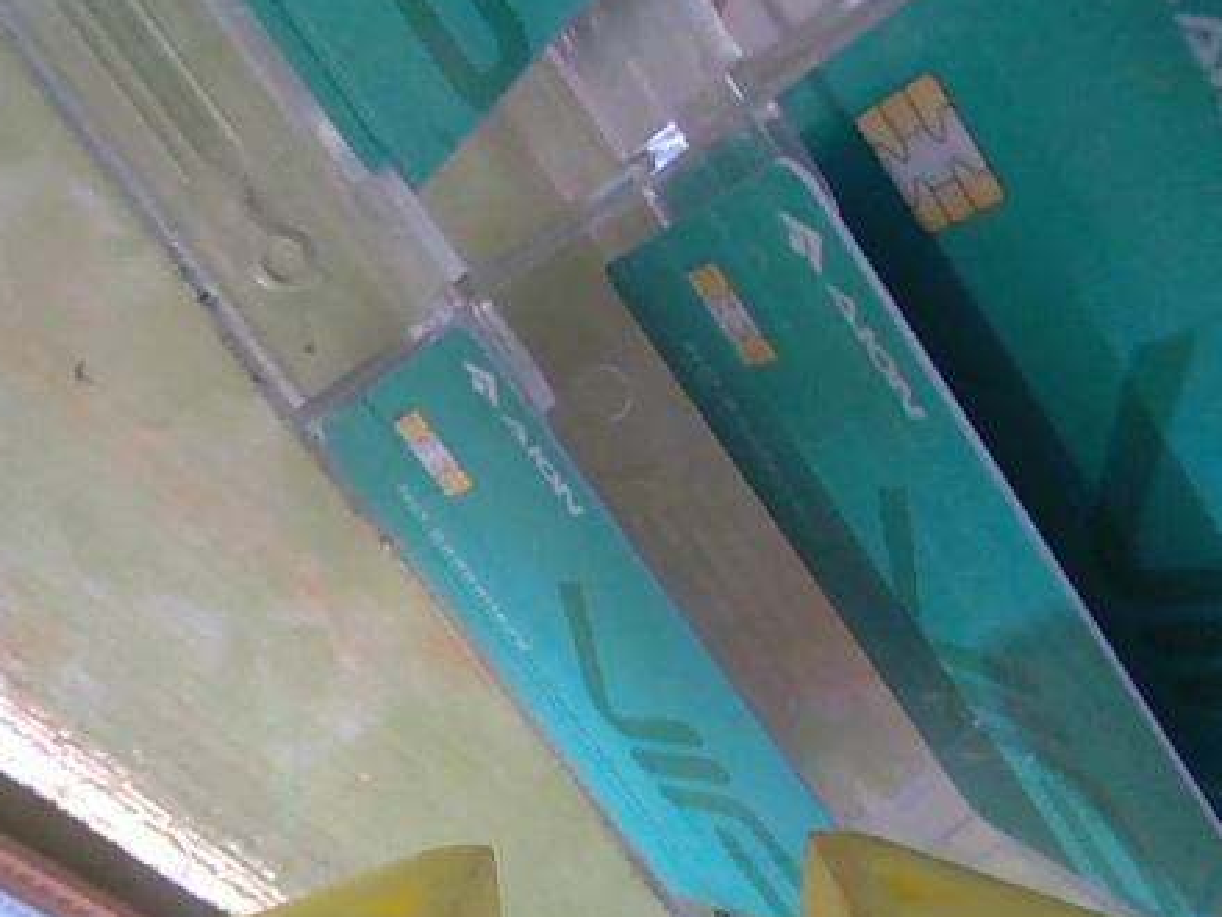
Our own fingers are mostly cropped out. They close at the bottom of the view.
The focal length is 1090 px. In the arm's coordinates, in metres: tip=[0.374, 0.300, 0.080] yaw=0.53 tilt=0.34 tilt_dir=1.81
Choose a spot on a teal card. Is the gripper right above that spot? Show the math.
Teal card: at (567, 632)
Where the gripper would land: (614, 730)
Error right in the image ≈ -0.005 m
Error up in the image ≈ 0.012 m
Image right, in the arm's axes = (cos(yaw), sin(yaw)) = (cos(0.53), sin(0.53)) = (0.863, 0.506)
Image up, in the arm's axes = (-sin(yaw), cos(yaw)) = (-0.506, 0.863)
Move = error right · image right + error up · image up = -0.005 · (0.863, 0.506) + 0.012 · (-0.506, 0.863) = (-0.010, 0.008) m
Target = tip + move = (0.374, 0.300) + (-0.010, 0.008) = (0.364, 0.308) m
Distance to move = √((-0.010)² + 0.008²) = 0.013 m
Lined up (within 0.02 m)? 0.013 < 0.02, so yes
